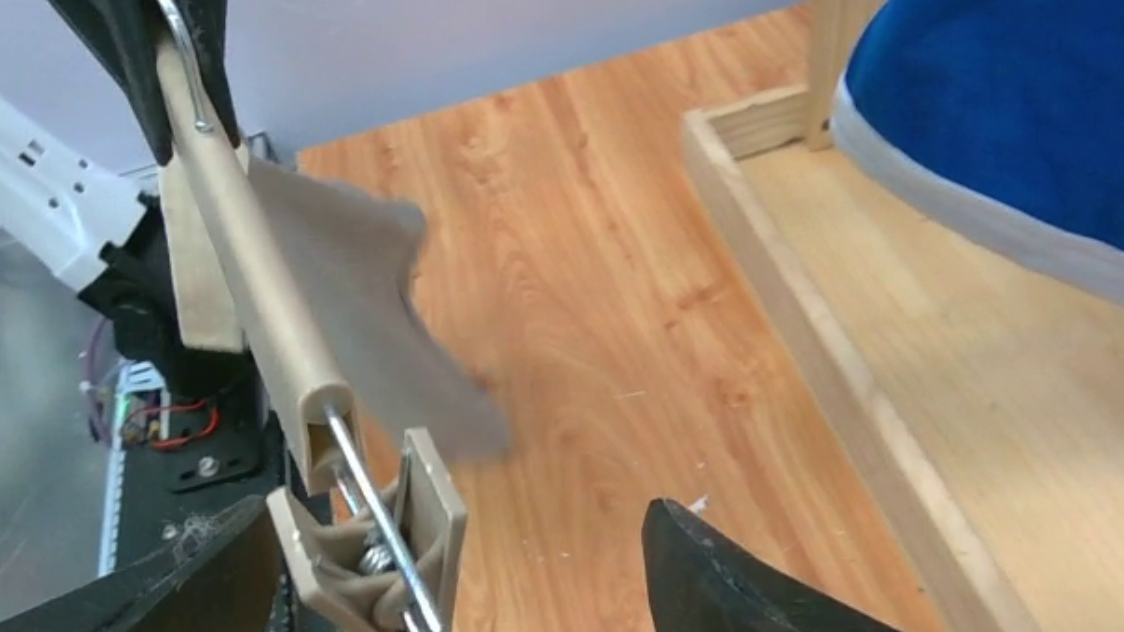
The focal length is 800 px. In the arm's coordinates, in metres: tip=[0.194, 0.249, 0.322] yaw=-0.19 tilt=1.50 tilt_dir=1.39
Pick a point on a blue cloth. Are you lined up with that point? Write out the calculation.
Blue cloth: pixel (1080, 90)
Going straight down, the gripper lands at: (462, 518)
Error right in the picture ~ 0.137 m
Error up in the picture ~ 0.086 m
Picture right, in the arm's axes = (cos(yaw), sin(yaw)) = (cos(-0.19), sin(-0.19)) = (0.982, -0.189)
Picture up, in the arm's axes = (-sin(yaw), cos(yaw)) = (0.189, 0.982)
Move = error right * picture right + error up * picture up = 0.137 * (0.982, -0.189) + 0.086 * (0.189, 0.982) = (0.151, 0.059) m
Goal = tip + move = (0.194, 0.249) + (0.151, 0.059) = (0.345, 0.308) m
Distance to move = sqrt(0.151**2 + 0.059**2) = 0.162 m
Lined up (within 0.02 m)? 0.162 >= 0.02, so no
